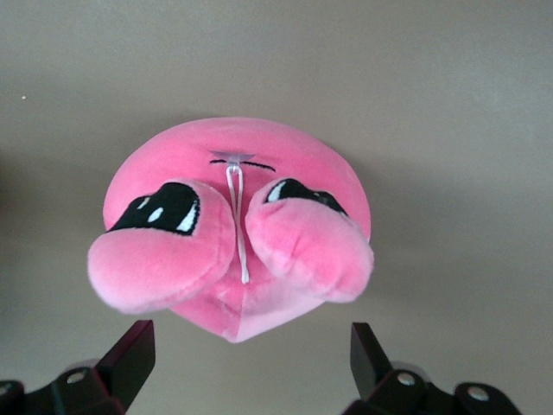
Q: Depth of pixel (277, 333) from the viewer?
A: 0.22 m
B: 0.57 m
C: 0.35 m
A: C
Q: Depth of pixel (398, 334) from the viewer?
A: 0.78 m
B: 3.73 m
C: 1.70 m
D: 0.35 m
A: D
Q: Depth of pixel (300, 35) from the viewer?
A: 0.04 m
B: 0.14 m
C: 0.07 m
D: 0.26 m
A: D
